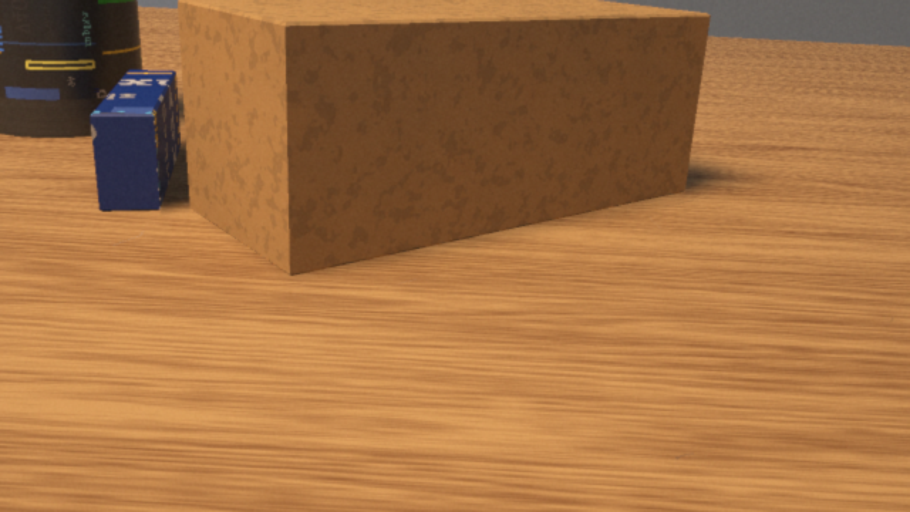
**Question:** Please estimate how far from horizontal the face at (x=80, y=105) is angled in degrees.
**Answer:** 89

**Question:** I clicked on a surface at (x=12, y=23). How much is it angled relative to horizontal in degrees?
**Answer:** 90

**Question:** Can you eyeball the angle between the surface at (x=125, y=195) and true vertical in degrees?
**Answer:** 0

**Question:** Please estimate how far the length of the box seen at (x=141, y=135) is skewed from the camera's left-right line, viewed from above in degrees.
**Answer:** 78

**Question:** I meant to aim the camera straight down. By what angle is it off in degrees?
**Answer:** 70

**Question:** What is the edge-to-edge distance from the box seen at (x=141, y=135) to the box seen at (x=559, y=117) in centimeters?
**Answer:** 0.9

